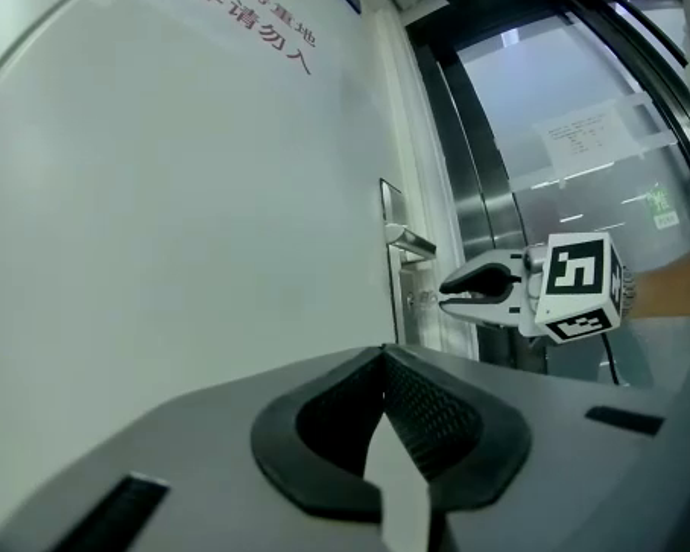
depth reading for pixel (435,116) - 0.695 m.
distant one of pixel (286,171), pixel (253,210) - Pixel (286,171).
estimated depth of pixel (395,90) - 0.441 m.
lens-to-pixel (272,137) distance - 0.197 m.
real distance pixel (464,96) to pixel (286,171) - 1.003 m.
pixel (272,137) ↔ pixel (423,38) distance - 1.298 m.
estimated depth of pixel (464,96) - 0.710 m.
